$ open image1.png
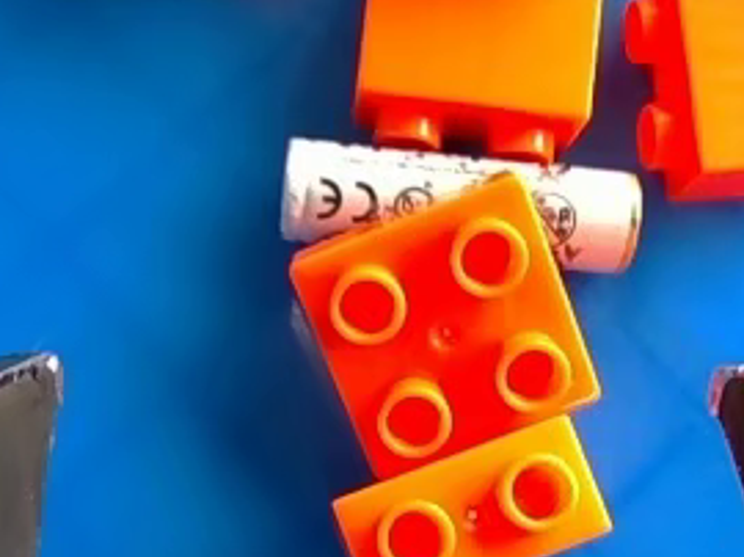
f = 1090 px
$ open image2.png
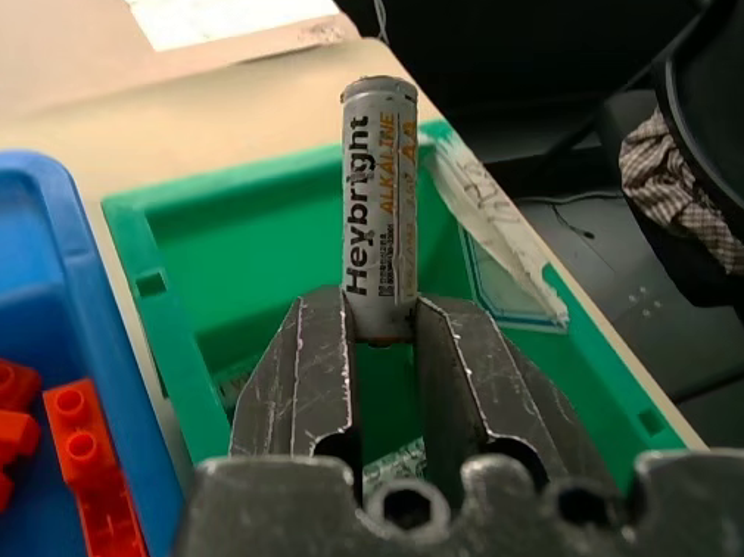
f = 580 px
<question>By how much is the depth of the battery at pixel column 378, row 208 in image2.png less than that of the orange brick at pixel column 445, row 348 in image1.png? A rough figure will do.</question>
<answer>3 cm.</answer>
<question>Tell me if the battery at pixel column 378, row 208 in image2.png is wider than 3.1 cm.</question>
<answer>No.</answer>
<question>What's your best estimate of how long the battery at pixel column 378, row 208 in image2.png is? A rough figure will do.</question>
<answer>5 cm.</answer>
